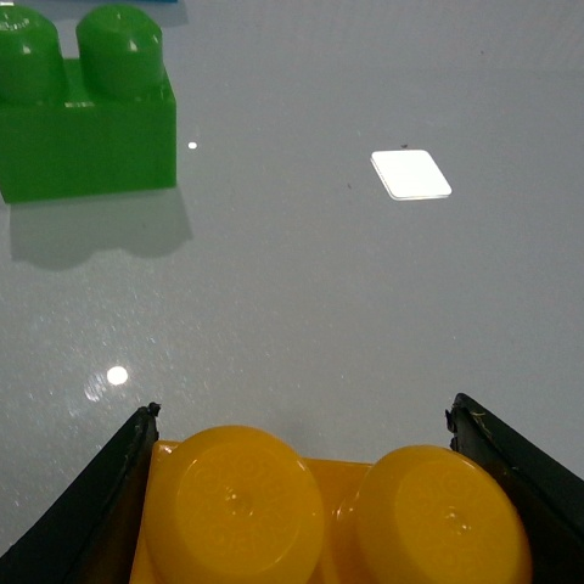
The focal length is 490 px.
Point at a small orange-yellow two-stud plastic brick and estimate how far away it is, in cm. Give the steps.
Location: (241, 511)
Edge pixels: (145, 504), (511, 504)
Size in pixels = 511 - 145 = 366 px
Physical size ≈ 5.5 cm
Depth = focal length × physical size / size in pixels = 490 × 5.5 / 366 = 7.4 cm
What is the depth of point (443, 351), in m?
0.164
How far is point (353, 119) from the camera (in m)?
0.243
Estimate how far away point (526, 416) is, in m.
0.152
